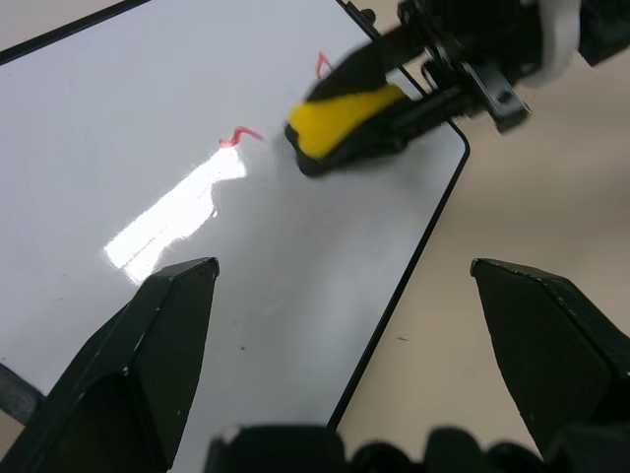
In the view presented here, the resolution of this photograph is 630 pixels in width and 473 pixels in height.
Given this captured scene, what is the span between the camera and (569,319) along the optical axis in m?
0.07

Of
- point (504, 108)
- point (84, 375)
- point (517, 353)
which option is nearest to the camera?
point (84, 375)

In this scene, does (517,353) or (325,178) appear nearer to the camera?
(517,353)

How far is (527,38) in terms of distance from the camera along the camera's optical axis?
0.16 metres

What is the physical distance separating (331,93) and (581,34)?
0.11 m

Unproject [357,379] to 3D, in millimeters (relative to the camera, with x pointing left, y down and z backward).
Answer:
(-18, 61, -167)

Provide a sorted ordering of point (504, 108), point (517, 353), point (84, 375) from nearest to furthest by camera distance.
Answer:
point (84, 375)
point (517, 353)
point (504, 108)

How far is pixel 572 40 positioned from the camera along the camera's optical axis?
158 millimetres

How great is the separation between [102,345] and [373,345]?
135 mm

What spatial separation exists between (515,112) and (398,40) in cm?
6.8

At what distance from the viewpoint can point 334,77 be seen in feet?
0.60

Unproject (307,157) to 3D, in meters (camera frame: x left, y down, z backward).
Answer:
(0.003, -0.038, -0.183)

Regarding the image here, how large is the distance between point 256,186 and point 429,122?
0.09 meters

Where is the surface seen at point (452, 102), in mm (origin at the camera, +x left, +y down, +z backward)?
(-62, -61, -173)

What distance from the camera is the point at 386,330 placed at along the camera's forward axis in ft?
0.60

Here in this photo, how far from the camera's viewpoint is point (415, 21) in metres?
0.18

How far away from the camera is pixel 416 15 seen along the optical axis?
0.599 ft

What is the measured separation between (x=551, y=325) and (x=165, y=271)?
7.9 cm

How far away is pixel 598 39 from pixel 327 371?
179 millimetres

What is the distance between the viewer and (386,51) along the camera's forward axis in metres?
0.18

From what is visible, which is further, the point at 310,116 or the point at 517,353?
the point at 310,116

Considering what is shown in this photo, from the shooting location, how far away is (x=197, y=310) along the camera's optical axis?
86 mm

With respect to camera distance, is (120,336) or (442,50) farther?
(442,50)
